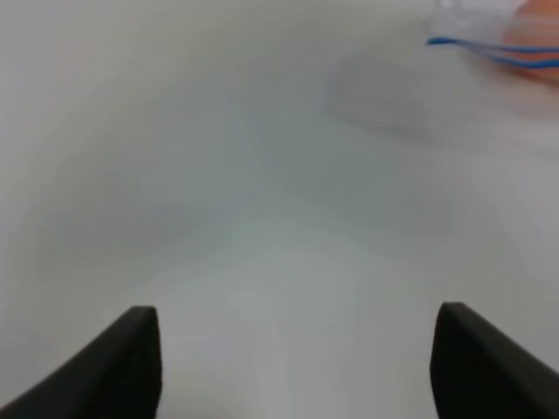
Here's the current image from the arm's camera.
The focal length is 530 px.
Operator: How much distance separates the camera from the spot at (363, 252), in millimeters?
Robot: 305 millimeters
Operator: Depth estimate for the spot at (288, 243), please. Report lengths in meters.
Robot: 0.308 meters
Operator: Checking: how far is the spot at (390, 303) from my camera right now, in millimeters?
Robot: 287 millimeters
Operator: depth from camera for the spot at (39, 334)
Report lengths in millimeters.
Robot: 277 millimeters
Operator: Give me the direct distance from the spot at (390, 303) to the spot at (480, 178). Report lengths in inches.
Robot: 4.3 inches
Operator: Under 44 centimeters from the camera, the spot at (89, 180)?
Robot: Yes
